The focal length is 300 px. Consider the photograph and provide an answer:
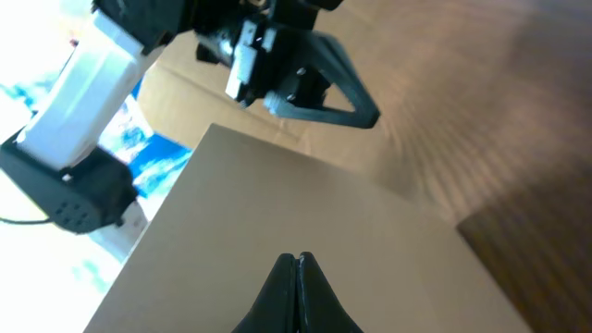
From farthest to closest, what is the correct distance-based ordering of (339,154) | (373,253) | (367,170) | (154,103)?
(154,103), (339,154), (367,170), (373,253)

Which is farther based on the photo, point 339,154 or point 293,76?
point 339,154

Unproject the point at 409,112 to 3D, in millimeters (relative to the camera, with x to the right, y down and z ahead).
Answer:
(167, -76, 430)

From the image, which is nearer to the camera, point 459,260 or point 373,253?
point 373,253

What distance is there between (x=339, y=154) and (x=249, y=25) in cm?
41.3

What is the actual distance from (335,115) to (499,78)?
0.20 m

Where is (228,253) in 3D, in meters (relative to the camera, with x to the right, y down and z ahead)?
(-0.025, 0.034, 0.115)

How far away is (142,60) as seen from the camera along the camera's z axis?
28.5 cm

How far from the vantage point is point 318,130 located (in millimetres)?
806

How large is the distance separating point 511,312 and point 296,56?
0.743 feet

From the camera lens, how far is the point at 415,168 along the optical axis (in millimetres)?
360

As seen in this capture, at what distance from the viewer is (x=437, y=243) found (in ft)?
0.72

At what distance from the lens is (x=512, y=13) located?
325mm

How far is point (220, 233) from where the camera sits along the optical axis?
4.78 inches

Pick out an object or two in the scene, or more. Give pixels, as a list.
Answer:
- lid (277,193)

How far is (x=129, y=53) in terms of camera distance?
0.28 m

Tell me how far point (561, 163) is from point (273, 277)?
0.24 metres

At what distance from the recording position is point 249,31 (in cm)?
21.3
